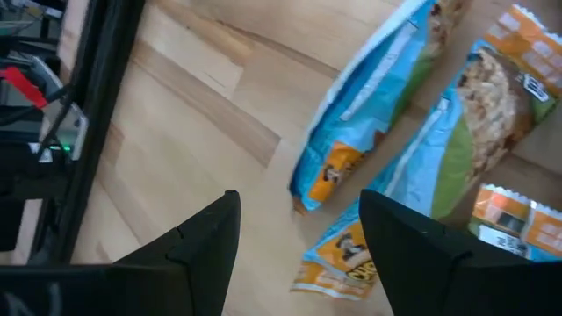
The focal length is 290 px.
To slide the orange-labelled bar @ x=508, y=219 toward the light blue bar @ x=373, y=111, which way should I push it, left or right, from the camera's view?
left
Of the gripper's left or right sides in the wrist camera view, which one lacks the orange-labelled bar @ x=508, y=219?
left
